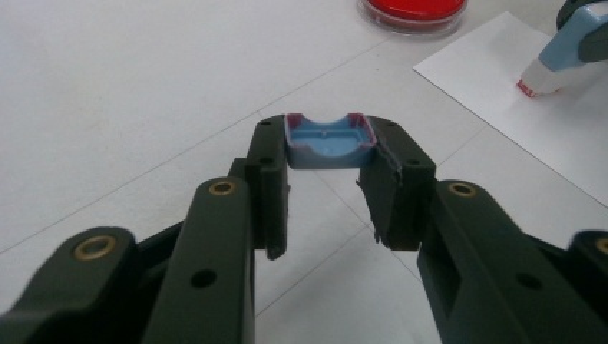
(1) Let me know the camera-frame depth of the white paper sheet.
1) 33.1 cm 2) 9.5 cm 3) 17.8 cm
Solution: 3
